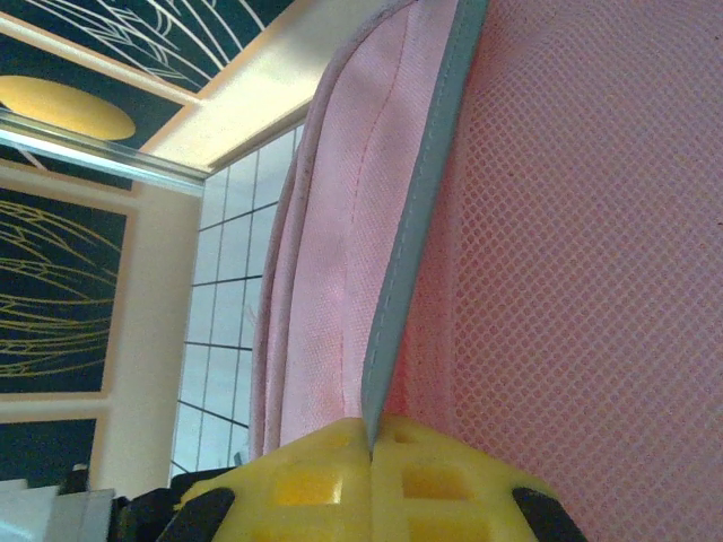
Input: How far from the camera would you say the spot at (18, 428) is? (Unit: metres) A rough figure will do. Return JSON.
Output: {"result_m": 0.67}
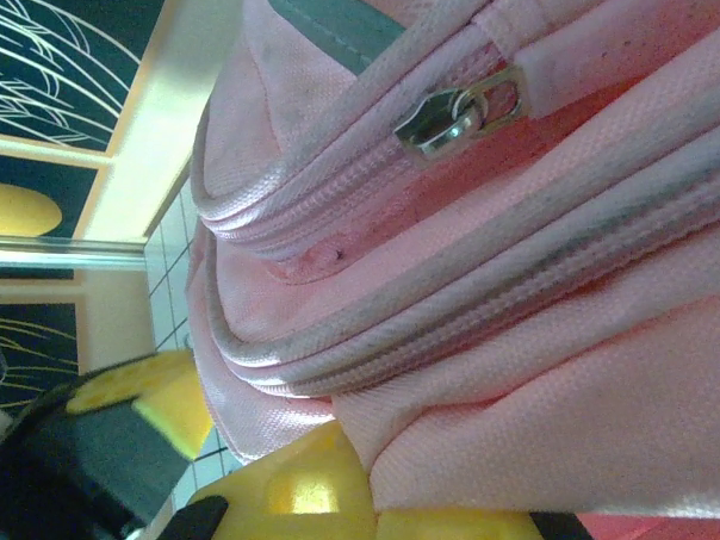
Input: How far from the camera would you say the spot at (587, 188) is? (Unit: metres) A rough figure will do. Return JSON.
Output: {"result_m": 0.06}
